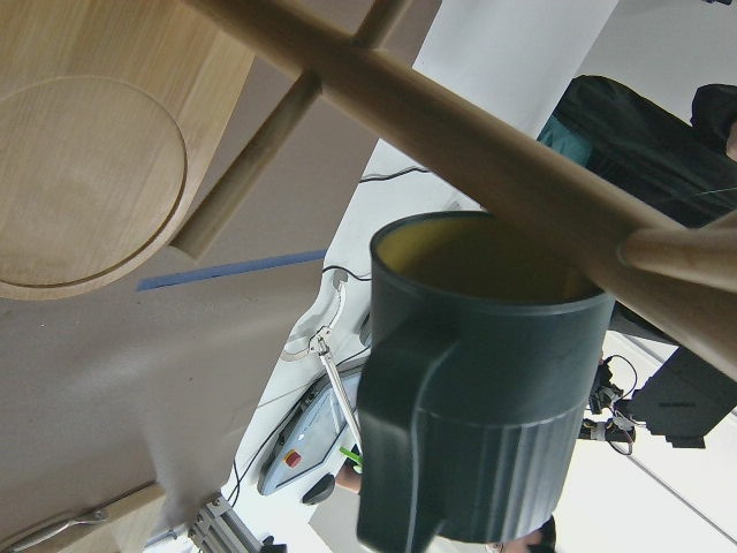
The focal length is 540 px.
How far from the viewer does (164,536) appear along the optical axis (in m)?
0.63

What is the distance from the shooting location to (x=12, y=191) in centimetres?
24.6

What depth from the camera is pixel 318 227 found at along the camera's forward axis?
18.45 inches

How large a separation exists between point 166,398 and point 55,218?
22.8 centimetres

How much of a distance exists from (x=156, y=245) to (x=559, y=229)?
25.7 cm

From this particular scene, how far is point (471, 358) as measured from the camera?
144 millimetres

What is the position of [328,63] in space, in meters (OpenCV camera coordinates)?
(-0.014, -0.074, 0.184)

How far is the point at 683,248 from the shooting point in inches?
4.46

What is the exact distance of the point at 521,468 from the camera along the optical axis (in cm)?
15.4

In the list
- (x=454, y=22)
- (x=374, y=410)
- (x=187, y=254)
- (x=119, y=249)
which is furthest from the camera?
(x=454, y=22)

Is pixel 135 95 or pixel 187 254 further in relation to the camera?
pixel 135 95

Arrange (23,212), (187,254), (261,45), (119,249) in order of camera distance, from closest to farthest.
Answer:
(187,254) → (261,45) → (23,212) → (119,249)

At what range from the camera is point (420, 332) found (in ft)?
0.48

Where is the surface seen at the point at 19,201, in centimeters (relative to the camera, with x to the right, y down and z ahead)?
(-16.5, -3.7, 25.2)

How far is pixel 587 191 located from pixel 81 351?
329 mm

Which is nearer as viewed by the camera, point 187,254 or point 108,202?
point 187,254

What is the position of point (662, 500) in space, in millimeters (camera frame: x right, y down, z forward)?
(1126, 848, 2046)

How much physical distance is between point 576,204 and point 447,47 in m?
0.55

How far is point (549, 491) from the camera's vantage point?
165 millimetres

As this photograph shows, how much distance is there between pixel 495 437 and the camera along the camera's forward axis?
14.9cm

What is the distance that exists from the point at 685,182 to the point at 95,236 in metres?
1.26

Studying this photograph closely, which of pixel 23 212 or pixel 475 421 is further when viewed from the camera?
pixel 23 212

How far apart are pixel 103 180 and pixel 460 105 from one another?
200 millimetres
